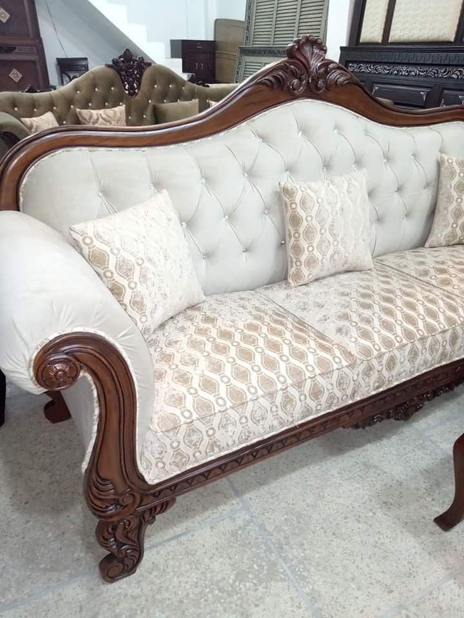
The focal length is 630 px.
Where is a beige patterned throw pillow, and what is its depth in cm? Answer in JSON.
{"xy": [143, 260], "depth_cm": 202.1}
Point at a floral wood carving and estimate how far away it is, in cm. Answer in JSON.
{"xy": [306, 69], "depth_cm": 251.8}
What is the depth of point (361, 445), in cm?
247.6
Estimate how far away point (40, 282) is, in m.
1.615
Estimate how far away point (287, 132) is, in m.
2.518
